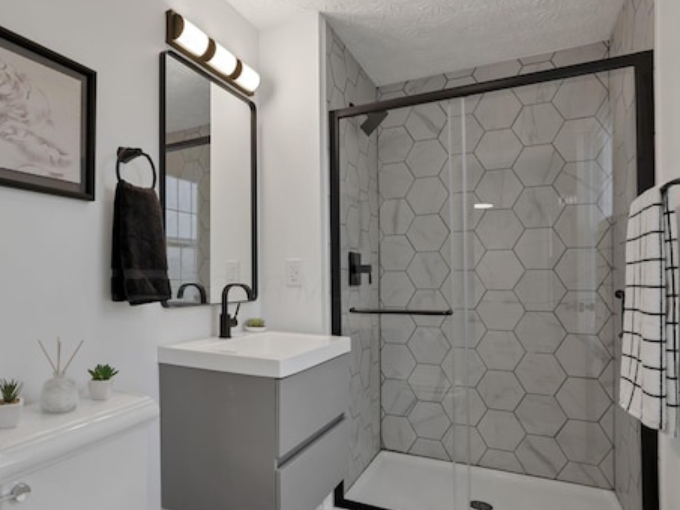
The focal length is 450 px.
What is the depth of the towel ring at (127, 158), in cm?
147.8
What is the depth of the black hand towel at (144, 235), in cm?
144.6
